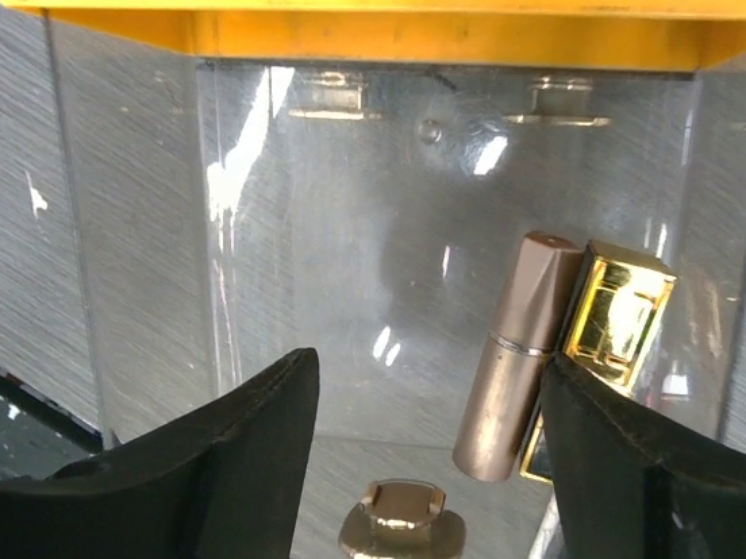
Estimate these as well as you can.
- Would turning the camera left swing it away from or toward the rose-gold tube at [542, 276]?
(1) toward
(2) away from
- 2
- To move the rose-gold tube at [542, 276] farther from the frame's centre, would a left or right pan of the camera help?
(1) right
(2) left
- 2
